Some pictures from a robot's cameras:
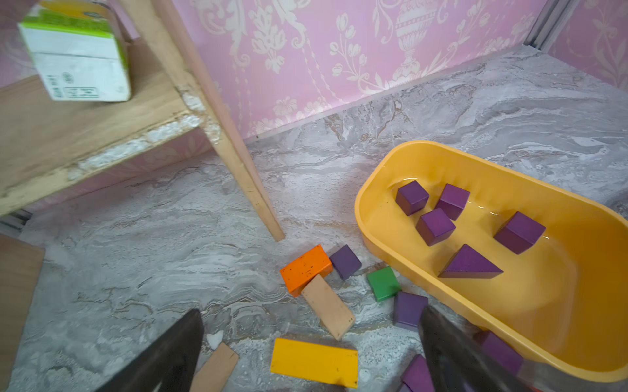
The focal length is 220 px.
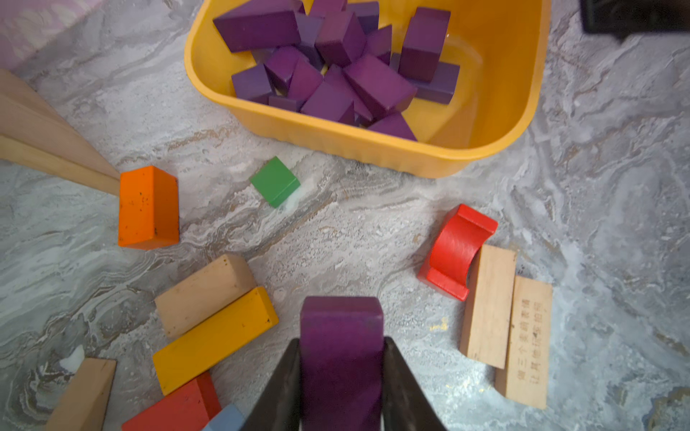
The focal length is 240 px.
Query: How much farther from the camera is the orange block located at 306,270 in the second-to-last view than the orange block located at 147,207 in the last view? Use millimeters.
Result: 74 millimetres
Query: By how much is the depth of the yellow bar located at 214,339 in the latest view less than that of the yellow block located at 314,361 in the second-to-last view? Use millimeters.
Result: 50 millimetres
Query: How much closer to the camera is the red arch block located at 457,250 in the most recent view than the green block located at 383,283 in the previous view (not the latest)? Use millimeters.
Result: 82 millimetres
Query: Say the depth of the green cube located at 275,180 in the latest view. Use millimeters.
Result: About 204 millimetres
